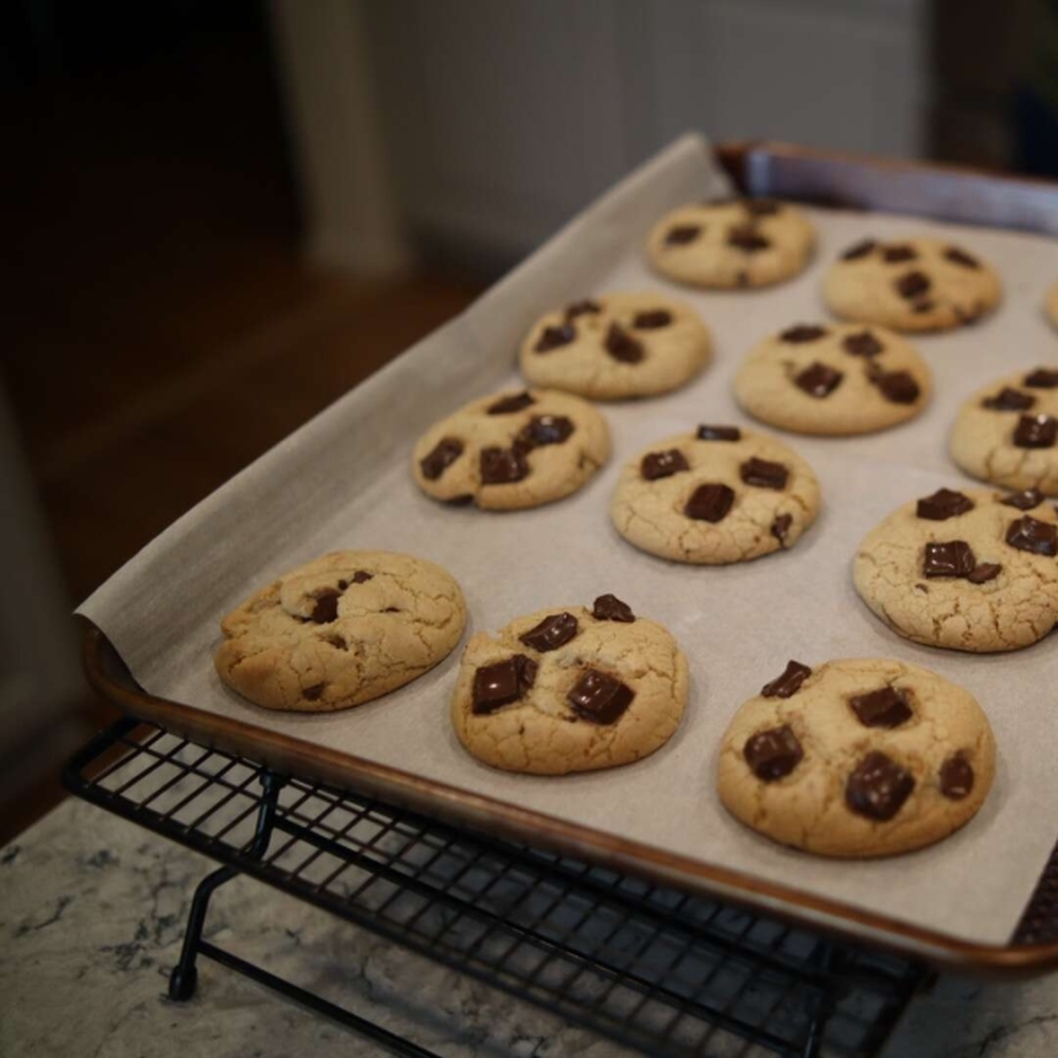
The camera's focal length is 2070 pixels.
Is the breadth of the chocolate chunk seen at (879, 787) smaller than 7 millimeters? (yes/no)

no

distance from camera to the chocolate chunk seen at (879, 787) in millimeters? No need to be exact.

~562 millimeters

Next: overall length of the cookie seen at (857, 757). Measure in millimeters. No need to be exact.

~77 millimeters

